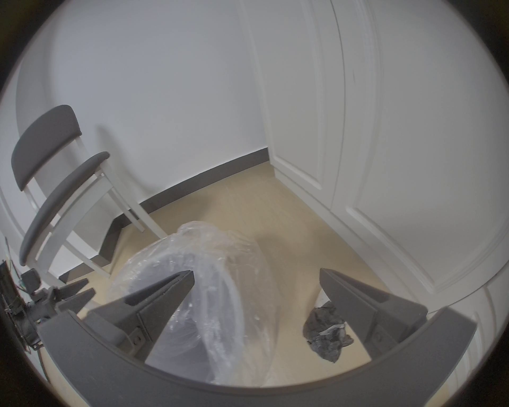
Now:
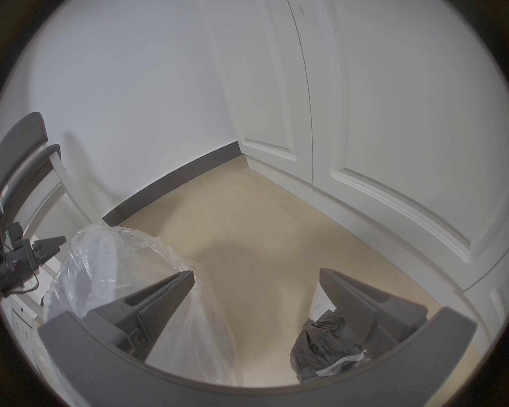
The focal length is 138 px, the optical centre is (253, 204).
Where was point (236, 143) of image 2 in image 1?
[266, 150]
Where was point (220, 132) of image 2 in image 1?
[251, 139]
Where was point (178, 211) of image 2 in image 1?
[212, 210]
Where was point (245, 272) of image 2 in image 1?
[271, 269]
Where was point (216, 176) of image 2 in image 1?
[245, 180]
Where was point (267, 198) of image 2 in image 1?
[291, 210]
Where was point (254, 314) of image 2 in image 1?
[276, 299]
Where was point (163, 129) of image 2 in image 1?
[200, 132]
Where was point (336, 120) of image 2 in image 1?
[357, 176]
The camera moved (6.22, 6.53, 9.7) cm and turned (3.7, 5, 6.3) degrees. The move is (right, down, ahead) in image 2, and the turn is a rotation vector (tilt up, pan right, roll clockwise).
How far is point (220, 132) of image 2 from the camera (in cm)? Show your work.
Same point in image 1: (251, 139)
Lens distortion: too large to triangulate
Depth by eye ≈ 68.8 cm
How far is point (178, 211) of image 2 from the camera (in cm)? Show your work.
Same point in image 1: (212, 210)
Lens distortion: too large to triangulate
Depth by eye ≈ 52.6 cm
